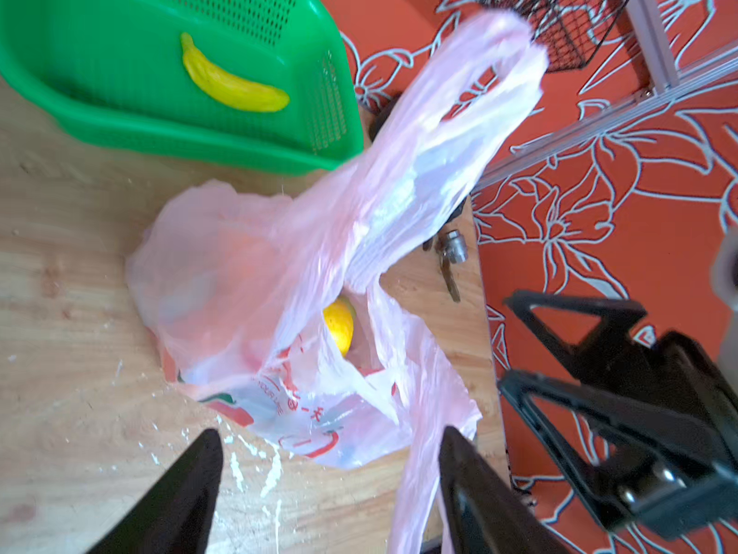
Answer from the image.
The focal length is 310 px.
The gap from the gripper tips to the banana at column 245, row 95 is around 16.9 inches.
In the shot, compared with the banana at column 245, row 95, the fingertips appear lower.
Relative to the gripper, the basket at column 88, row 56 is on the left.
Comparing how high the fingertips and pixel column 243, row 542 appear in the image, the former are higher.
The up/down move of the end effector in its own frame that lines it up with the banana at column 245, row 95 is 3.7 inches up.
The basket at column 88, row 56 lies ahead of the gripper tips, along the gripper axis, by 13.1 inches.
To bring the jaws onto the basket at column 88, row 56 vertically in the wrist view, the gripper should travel 5.0 inches up.
